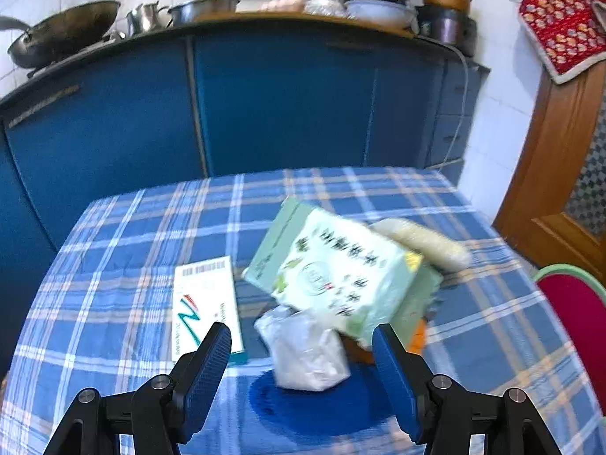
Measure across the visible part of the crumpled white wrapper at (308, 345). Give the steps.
True size ≈ 3.3 cm
Endpoints: (271, 359), (338, 334)
Size in pixels = √((338 − 271)² + (359 − 334)²) = 72 px
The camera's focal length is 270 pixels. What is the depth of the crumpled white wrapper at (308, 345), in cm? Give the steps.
Distance = focal length × true size / size in pixels = 270 × 3.3 / 72 = 12.4 cm
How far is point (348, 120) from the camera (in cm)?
65.1
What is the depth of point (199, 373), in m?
0.079
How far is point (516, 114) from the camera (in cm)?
82.0
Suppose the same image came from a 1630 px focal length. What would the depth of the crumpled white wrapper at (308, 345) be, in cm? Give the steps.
Distance = focal length × true size / size in pixels = 1630 × 3.3 / 72 = 74.7 cm
